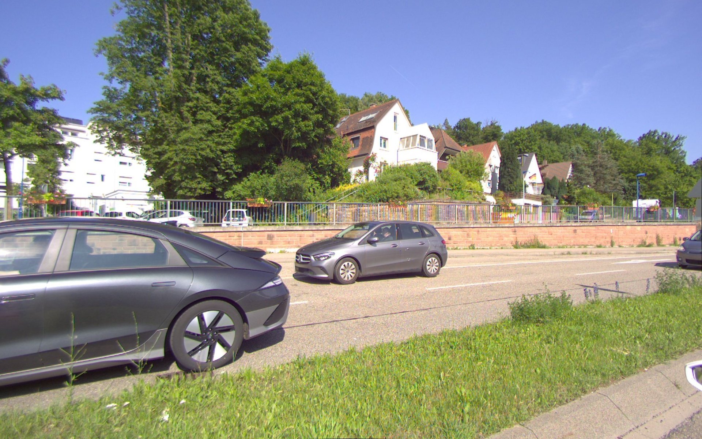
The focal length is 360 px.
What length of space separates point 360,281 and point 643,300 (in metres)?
5.48

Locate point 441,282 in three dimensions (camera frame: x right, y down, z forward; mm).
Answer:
(2158, 1422, 8885)

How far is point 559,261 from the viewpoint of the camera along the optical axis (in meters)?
14.1

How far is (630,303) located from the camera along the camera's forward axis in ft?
19.1

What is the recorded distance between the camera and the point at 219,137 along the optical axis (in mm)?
27666

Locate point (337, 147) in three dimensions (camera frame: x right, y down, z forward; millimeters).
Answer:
(-1405, -6289, 31838)

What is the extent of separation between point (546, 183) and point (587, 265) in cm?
5473

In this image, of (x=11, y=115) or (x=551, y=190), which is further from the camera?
(x=551, y=190)

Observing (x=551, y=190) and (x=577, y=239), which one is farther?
(x=551, y=190)

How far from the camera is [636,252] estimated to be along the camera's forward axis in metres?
19.0

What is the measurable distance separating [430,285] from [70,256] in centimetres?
692

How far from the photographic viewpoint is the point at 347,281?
8.75 metres

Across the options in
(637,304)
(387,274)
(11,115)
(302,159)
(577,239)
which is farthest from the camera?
(302,159)

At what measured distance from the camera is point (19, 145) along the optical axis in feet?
42.6

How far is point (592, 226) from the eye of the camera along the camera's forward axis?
75.5ft

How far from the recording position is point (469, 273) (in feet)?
34.1

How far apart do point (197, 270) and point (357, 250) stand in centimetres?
558

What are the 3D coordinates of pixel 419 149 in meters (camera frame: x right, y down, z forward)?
(6.50, -6.91, 35.56)

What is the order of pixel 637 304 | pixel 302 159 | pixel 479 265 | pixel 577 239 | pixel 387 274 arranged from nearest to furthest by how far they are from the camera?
pixel 637 304
pixel 387 274
pixel 479 265
pixel 577 239
pixel 302 159

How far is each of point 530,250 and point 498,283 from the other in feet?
32.6

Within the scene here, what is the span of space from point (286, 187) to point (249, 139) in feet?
16.1

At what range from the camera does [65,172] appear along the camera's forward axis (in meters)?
45.0

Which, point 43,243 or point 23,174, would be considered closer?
point 43,243
